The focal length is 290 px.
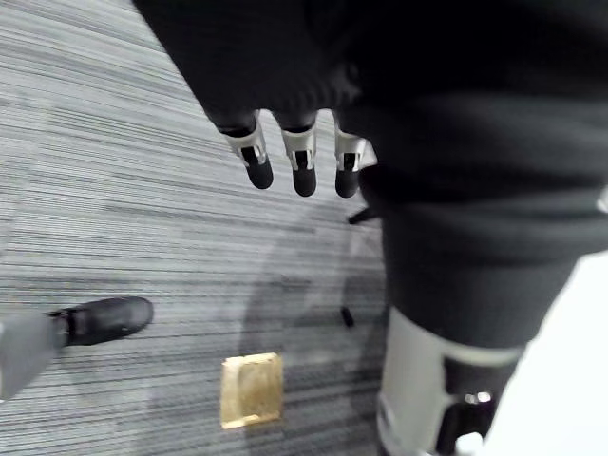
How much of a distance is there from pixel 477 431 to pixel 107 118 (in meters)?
0.74

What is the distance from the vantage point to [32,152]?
517 millimetres

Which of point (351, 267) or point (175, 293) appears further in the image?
point (351, 267)

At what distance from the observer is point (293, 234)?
0.65 meters

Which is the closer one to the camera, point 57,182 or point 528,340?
point 528,340

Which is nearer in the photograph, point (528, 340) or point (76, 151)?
point (528, 340)

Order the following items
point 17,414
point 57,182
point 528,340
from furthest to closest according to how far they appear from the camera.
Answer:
point 57,182 > point 17,414 > point 528,340

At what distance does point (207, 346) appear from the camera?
0.54 meters

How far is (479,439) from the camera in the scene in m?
0.07

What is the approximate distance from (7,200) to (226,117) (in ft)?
2.07

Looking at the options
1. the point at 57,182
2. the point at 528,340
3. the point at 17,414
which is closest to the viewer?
the point at 528,340

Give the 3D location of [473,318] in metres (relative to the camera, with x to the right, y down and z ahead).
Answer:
(0.036, 0.018, 0.065)

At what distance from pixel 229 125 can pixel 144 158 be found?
579mm

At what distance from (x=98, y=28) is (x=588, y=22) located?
889 mm

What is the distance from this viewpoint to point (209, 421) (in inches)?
20.23

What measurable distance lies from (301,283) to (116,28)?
70.7cm

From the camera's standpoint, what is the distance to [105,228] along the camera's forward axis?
529 millimetres

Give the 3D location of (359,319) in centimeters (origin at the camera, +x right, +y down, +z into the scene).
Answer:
(10.7, 18.7, 64.9)

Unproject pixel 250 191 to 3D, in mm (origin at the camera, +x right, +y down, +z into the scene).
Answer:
(-138, -102, 644)

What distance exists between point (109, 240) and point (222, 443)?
41.6 centimetres

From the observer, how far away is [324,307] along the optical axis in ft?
2.07

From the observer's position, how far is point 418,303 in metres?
0.07

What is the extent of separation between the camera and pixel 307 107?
7.0 centimetres
